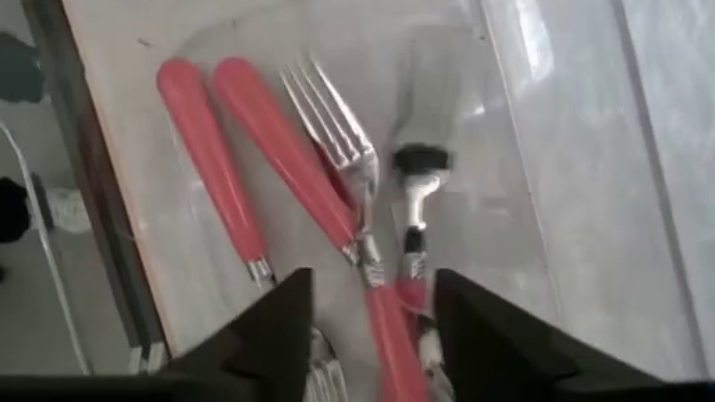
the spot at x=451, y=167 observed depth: 20cm
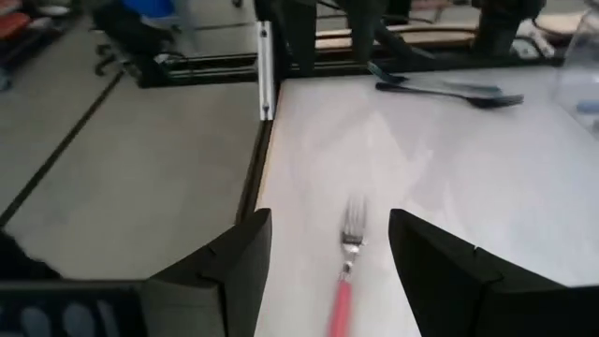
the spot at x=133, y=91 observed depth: 220cm
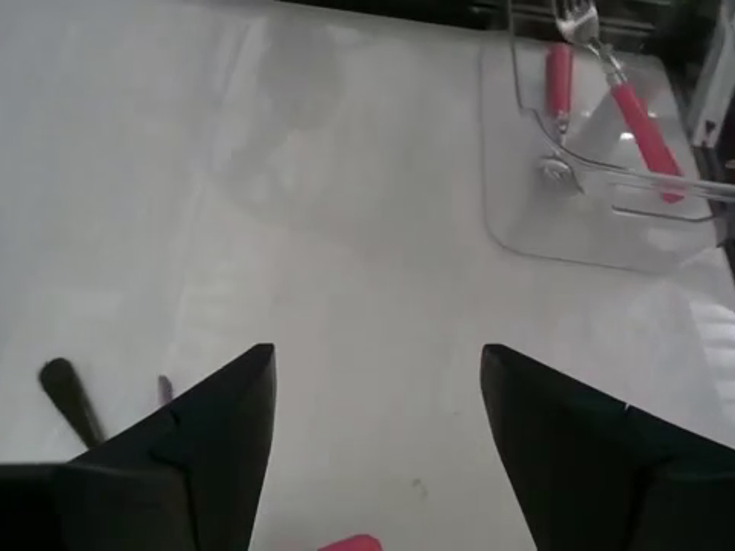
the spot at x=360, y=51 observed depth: 44cm
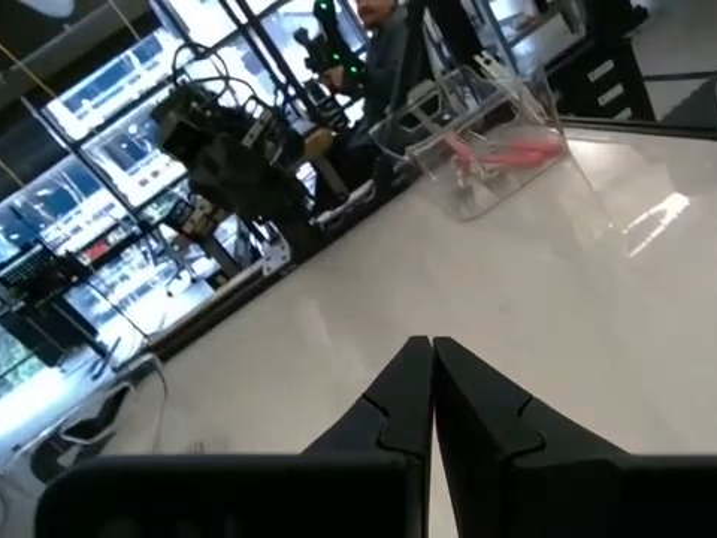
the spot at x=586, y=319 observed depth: 37cm
